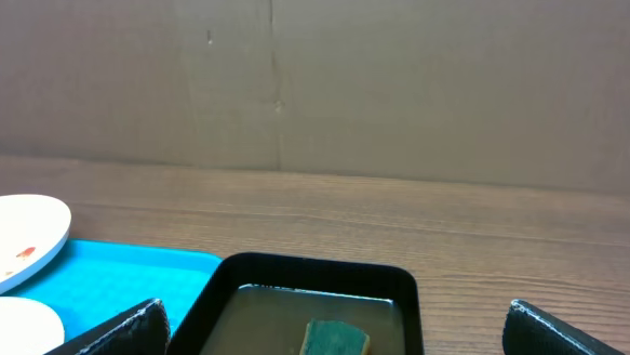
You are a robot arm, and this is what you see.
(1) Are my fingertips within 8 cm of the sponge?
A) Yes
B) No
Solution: B
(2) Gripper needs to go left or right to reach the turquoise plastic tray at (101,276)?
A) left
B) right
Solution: A
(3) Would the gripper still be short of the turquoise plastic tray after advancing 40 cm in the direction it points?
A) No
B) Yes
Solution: A
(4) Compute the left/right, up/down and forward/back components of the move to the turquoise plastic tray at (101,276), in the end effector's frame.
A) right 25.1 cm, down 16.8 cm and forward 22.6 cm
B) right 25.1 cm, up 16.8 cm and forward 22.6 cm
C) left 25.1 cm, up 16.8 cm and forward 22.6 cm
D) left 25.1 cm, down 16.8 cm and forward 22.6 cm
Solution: D
